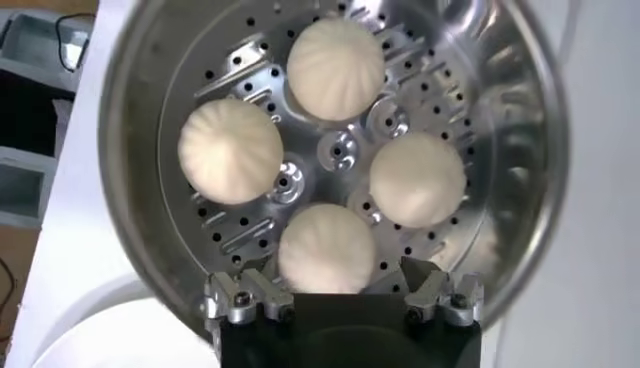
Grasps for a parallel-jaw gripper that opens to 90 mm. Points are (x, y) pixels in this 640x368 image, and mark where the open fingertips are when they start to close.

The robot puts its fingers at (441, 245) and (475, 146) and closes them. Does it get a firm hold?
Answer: No

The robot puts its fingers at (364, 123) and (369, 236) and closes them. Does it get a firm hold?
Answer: No

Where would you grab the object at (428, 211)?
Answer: [[412, 123], [412, 236]]

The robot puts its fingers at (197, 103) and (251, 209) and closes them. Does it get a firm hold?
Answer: Yes

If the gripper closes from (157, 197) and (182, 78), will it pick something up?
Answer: No

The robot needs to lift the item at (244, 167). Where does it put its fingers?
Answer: [[207, 207], [259, 98]]

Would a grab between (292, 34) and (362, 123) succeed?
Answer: Yes

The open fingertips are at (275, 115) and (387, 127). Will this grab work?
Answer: No

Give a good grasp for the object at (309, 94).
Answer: [[280, 51], [386, 99]]

